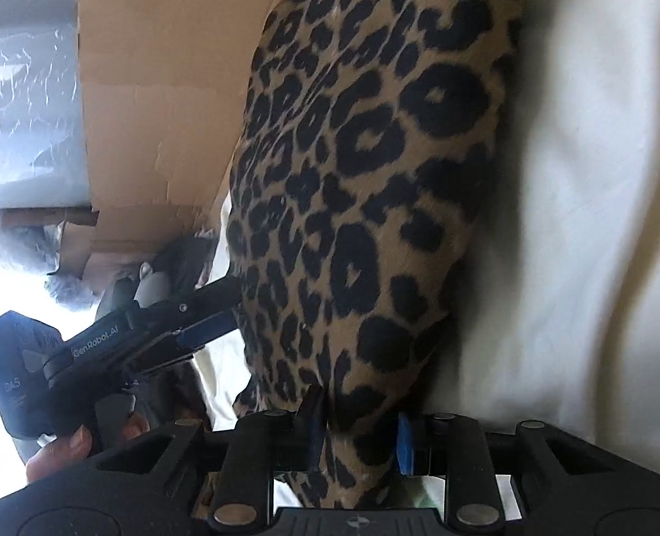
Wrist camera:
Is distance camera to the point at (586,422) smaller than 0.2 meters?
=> Yes
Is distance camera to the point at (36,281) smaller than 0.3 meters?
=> No
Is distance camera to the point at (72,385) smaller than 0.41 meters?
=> Yes
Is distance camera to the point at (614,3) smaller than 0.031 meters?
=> No
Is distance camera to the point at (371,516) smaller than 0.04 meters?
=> No
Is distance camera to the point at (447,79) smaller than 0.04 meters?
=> No
